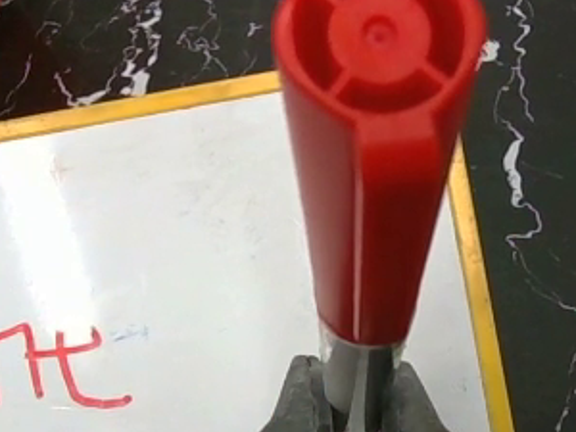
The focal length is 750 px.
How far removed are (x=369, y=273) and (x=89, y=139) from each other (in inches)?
6.48

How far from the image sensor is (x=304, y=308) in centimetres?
19.6

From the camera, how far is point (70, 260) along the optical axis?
0.21m

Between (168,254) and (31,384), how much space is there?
0.168 ft

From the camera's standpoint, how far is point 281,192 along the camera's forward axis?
0.665 feet

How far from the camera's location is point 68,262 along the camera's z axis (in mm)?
210

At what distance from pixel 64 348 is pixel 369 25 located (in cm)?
17.8

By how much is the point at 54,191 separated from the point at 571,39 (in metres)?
0.33

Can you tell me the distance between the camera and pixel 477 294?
194mm

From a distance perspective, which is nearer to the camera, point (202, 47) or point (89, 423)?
point (89, 423)

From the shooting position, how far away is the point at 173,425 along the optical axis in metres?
0.20

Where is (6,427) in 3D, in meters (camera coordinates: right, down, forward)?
(-0.075, 0.057, 0.207)

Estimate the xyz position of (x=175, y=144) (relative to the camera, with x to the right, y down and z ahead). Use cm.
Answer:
(-3.0, -1.9, 21.1)

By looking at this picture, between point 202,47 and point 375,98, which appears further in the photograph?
point 202,47

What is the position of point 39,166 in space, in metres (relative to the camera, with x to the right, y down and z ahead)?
(-0.068, -0.013, 0.216)

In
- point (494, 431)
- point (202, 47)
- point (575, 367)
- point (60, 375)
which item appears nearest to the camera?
point (494, 431)

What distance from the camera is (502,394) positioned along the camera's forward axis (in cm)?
18.7

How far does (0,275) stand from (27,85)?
34.3 cm

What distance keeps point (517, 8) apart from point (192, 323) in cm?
35.4

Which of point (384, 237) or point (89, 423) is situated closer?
point (384, 237)

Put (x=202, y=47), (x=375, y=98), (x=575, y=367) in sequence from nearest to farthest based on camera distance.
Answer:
(x=375, y=98) → (x=575, y=367) → (x=202, y=47)

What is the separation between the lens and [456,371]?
18.9 centimetres

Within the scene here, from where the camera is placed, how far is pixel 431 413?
0.367 ft
